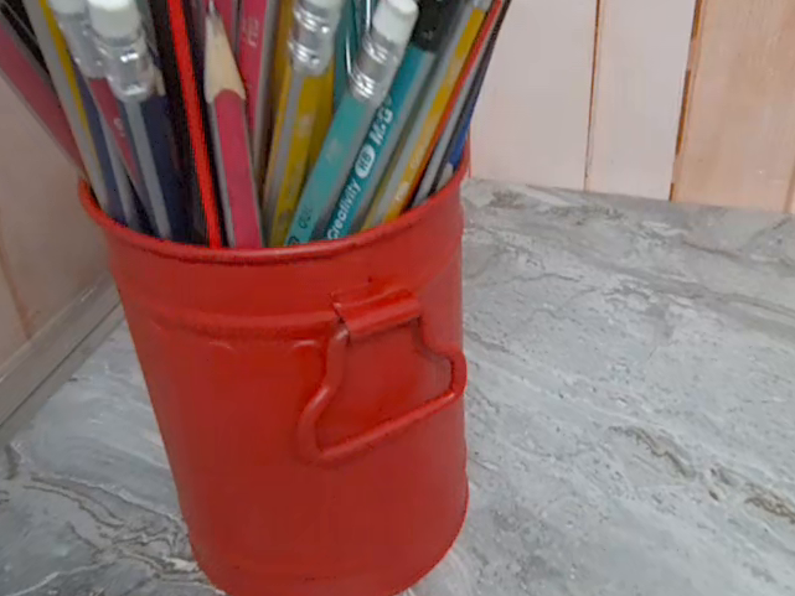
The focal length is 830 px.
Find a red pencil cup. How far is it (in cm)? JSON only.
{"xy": [297, 350], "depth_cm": 18.4}
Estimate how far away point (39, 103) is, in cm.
16.5
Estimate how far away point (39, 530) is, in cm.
25.7
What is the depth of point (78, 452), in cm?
28.3
